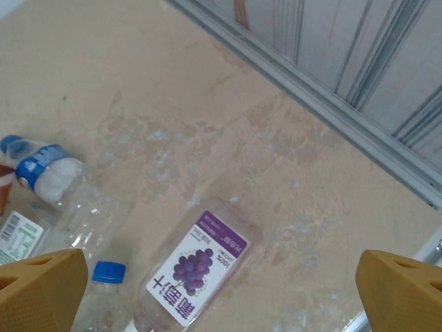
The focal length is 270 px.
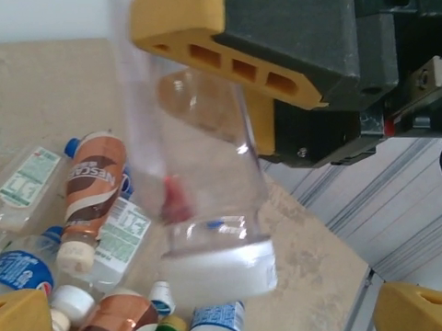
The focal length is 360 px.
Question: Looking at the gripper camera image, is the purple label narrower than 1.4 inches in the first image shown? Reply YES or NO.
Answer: YES.

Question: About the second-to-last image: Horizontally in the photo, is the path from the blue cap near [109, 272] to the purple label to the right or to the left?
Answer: Right.

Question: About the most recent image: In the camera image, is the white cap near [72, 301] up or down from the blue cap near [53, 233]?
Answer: Down.

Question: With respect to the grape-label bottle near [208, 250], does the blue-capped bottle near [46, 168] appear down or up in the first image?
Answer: Up.

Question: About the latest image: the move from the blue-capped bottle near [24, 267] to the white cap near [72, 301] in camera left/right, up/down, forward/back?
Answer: Right by 1.3 inches, down by 1.4 inches and forward by 0.9 inches.

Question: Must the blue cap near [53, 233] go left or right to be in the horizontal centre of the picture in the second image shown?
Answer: Right.

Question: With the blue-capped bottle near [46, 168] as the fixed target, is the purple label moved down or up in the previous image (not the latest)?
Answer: Up.

